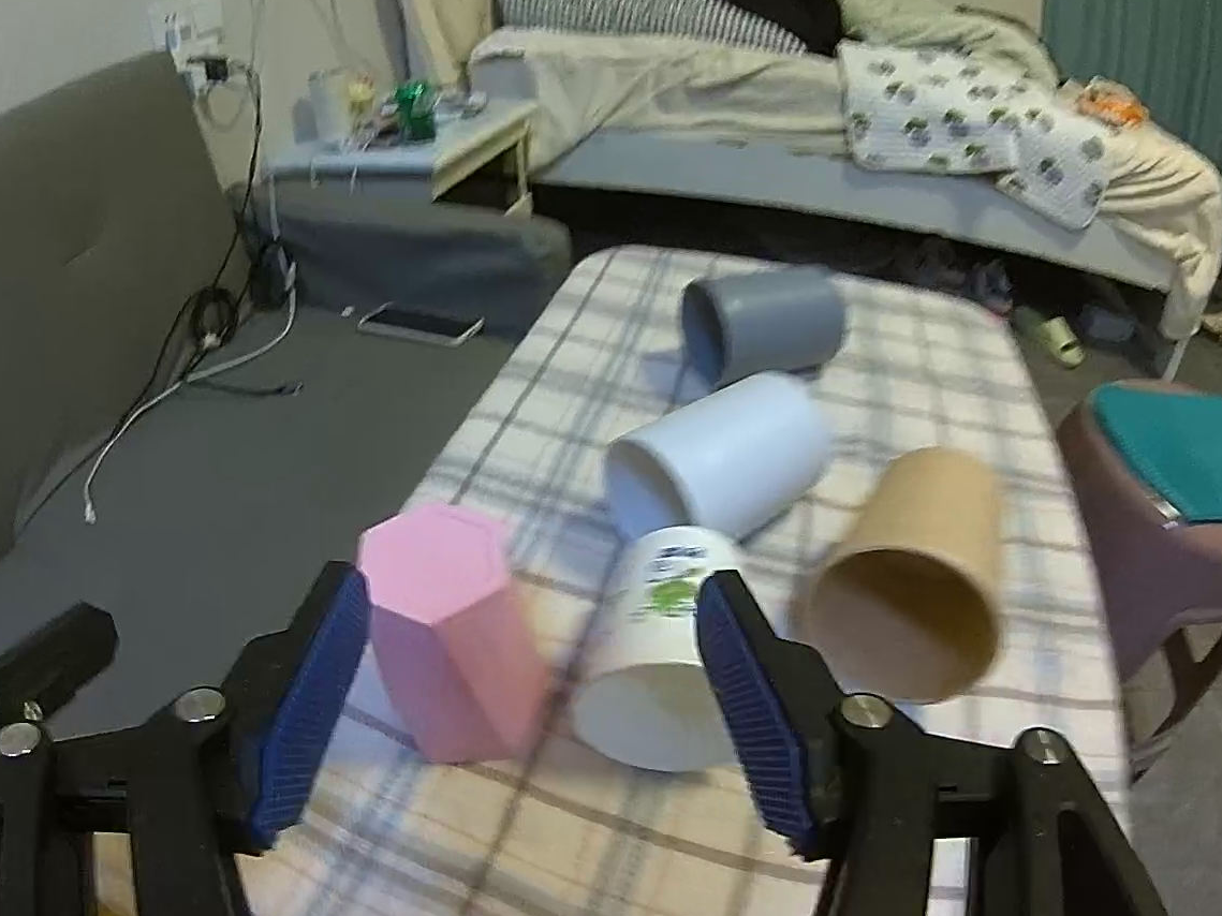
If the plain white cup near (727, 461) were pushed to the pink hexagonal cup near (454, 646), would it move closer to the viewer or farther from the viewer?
Closer

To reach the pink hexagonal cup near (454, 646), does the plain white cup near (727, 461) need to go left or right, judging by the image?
Left

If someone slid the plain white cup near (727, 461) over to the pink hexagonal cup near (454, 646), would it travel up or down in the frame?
Down

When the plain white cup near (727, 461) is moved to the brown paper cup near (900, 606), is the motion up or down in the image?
Down

